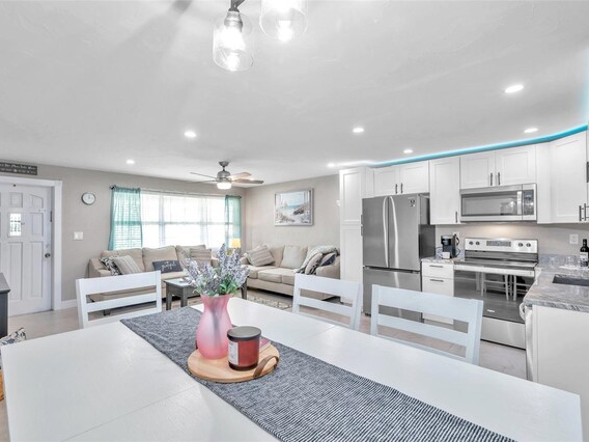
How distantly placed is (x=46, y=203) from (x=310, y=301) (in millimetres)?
4906

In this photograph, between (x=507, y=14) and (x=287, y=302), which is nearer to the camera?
(x=507, y=14)

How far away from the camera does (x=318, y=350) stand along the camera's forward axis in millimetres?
1332

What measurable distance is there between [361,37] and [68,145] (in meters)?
3.59

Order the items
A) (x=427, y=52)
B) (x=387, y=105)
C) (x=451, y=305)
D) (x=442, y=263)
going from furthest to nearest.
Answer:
(x=442, y=263)
(x=387, y=105)
(x=427, y=52)
(x=451, y=305)

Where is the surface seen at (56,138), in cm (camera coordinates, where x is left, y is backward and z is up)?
(257, -331, 89)

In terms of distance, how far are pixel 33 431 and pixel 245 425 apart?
0.54 metres

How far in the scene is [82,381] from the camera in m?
1.04

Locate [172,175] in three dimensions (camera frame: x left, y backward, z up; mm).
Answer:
(2279, -5805, 842)

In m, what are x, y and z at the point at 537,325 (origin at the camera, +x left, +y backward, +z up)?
(-1.38, -1.85, -0.59)

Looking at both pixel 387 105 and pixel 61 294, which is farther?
pixel 61 294

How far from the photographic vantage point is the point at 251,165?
488cm

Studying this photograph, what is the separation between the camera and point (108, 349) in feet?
4.30

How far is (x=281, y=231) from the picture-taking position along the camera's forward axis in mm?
6924

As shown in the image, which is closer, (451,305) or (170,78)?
(451,305)

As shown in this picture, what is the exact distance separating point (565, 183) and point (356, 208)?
2.39m

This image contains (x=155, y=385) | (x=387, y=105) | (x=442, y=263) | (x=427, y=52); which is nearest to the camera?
(x=155, y=385)

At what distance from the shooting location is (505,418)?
0.88 meters

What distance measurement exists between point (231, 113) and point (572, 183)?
339cm

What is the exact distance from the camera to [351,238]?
493 cm

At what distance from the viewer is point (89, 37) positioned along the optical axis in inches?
62.2

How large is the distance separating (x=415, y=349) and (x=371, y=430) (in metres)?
0.61

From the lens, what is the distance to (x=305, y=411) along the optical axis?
2.94 ft
